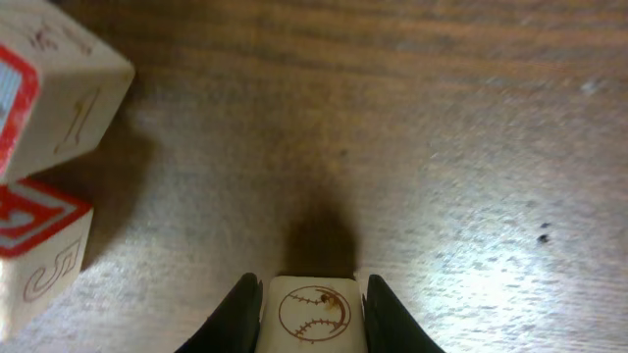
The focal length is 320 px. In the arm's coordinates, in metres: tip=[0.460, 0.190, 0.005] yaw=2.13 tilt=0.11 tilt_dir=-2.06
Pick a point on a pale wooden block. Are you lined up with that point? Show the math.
Pale wooden block: pixel (44, 217)
Going straight down, the gripper lands at: (310, 292)
Gap right in the picture ≈ -0.075 m
Gap up in the picture ≈ 0.024 m
Picture right, in the arm's axes = (cos(yaw), sin(yaw)) = (cos(2.13), sin(2.13)) = (-0.531, 0.848)
Picture up, in the arm's axes = (-sin(yaw), cos(yaw)) = (-0.848, -0.531)
Move = gap right × picture right + gap up × picture up = -0.075 × (-0.531, 0.848) + 0.024 × (-0.848, -0.531) = (0.019, -0.076) m
Target = tip + move = (0.460, 0.190) + (0.019, -0.076) = (0.479, 0.114) m
Length of the move = √(0.019² + (-0.076)²) = 0.078 m
Lined up (within 0.02 m)? 0.078 ≥ 0.02, so no
